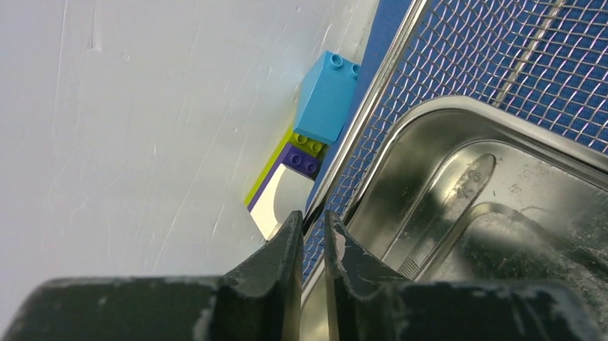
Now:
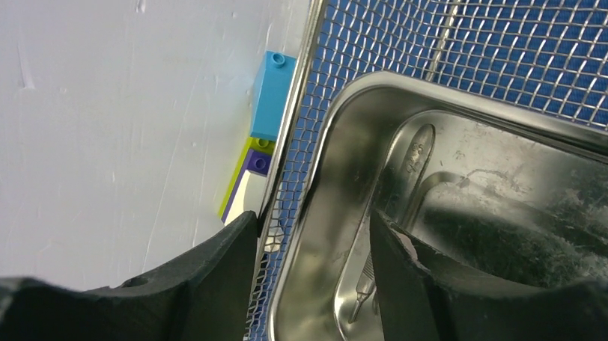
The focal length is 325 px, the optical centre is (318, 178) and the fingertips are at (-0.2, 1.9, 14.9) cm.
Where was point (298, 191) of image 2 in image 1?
[347, 197]
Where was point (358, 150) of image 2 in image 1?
[411, 166]
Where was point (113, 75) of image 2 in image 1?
[175, 50]
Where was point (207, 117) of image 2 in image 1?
[253, 105]
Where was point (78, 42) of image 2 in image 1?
[149, 13]
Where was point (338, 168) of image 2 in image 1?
[391, 181]
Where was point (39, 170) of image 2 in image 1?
[89, 130]
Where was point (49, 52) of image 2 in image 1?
[122, 19]
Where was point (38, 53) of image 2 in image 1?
[111, 18]
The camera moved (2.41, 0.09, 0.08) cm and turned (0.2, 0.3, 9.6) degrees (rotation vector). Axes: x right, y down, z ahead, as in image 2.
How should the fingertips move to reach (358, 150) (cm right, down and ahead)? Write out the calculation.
Same point in image 1: (411, 166)
Lens distortion: small
Without the rotation = (411, 166) rotated by (-0.2, -0.3, -9.6) degrees = (406, 152)
Shift in x = 406 − 358 = 48 px
Pixels from centre = 406 − 318 = 88 px
Depth = (focal length × move right − pixels from centre × move ahead) ÷ shift = (325 × 2.41 − 88 × 0.08) ÷ 48 = (783.25 − 7.04) ÷ 48 = 776.21 ÷ 48 = 16.2 cm
Right of the camera = (x − centre x) × depth ÷ focal length = (358 − 318) × 16.2 ÷ 325 = 2.0 cm
Down from the camera = (y − centre y) × depth ÷ focal length = (150 − 178) × 16.2 ÷ 325 = -1.4 cm
Offset = (right, down, depth) − fingertips = (2.0, -1.4, 16.2) − (-0.2, 1.9, 14.9) = (2.2, -3.3, 1.3) cm
Would closing now pinch that exact spot? no
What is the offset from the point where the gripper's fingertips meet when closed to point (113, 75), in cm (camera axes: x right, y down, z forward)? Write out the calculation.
Same point in image 1: (175, 50)
Lens distortion: small
Without the rotation = (175, 50) rotated by (-0.2, -0.3, -9.6) degrees = (154, 77)
Shift in x = 154 − 113 = 41 px
Pixels from centre = 154 − 318 = -164 px
Depth = (focal length × move right − pixels from centre × move ahead) ÷ shift = (325 × 2.41 − (-164) × 0.08) ÷ 41 = (783.25 − (-13.12)) ÷ 41 = 796.37 ÷ 41 = 19.4 cm
Right of the camera ≈ -12.4 cm
Down from the camera ≈ -6.2 cm
Offset = (right, down, depth) − fingertips = (-12.4, -6.2, 19.4) − (-0.2, 1.9, 14.9) = (-12.2, -8.1, 4.5) cm
Would closing now pinch that exact spot? no
